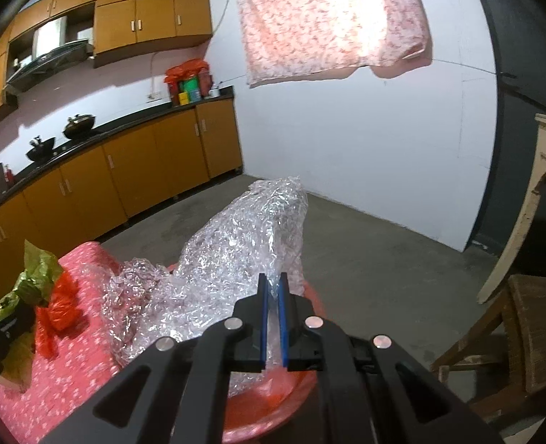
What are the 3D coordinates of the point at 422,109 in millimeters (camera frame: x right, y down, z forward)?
(688, -524, 751)

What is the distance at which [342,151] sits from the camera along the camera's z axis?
1208 mm

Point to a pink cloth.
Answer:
[331,31]

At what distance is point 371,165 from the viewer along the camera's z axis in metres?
1.11

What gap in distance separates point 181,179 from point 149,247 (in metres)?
0.68

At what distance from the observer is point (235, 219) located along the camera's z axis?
0.14 m

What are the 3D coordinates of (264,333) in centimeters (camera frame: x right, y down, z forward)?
(-0.3, 4.1, 7.4)

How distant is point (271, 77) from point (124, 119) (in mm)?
1394

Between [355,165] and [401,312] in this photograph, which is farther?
[355,165]

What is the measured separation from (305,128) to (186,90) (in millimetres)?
1252

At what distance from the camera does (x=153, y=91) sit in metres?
1.64

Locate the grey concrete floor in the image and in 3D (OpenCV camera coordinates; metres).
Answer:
(382, 250), at (0.541, 0.140, 0.993)

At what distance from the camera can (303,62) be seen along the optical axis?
41.83 inches

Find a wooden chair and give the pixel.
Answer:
(518, 333)

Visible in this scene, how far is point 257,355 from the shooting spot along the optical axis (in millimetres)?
64

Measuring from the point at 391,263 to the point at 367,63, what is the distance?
981 mm

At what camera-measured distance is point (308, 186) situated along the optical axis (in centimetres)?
156.2

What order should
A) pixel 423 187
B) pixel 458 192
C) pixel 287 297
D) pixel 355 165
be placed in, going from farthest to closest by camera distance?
pixel 355 165
pixel 423 187
pixel 458 192
pixel 287 297

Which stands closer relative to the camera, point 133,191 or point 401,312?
point 401,312

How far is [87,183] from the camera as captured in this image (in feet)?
3.75
